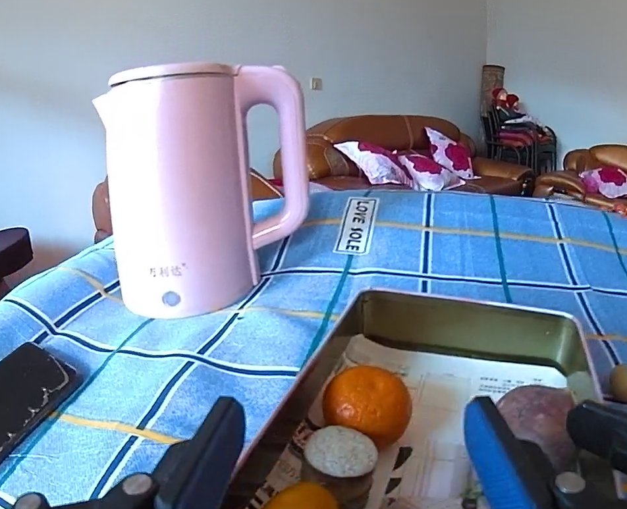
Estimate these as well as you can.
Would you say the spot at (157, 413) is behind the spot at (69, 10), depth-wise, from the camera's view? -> Nope.
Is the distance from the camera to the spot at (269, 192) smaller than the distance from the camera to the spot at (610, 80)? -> Yep.
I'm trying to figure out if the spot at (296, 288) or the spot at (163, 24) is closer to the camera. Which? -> The spot at (296, 288).
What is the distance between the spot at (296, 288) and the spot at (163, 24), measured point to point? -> 2217 mm.
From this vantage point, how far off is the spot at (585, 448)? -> 102 mm.
